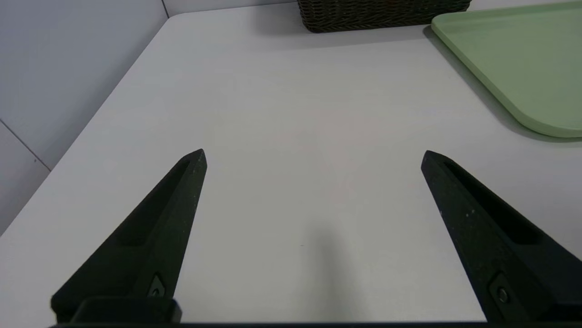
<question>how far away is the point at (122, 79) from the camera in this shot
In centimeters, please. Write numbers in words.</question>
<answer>forty centimetres</answer>
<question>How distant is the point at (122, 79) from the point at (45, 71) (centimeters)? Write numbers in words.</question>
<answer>ten centimetres</answer>
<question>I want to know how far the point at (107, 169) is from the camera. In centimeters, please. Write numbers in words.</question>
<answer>twenty-seven centimetres</answer>
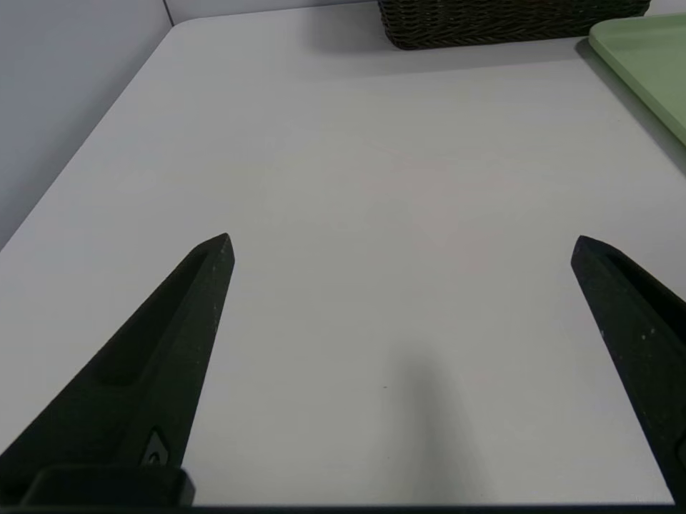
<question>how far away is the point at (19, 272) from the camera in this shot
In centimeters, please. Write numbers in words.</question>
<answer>twenty-eight centimetres</answer>
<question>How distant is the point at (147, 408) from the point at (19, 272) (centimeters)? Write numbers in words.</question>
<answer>twenty-seven centimetres</answer>
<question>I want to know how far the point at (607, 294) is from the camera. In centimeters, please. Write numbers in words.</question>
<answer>ten centimetres</answer>
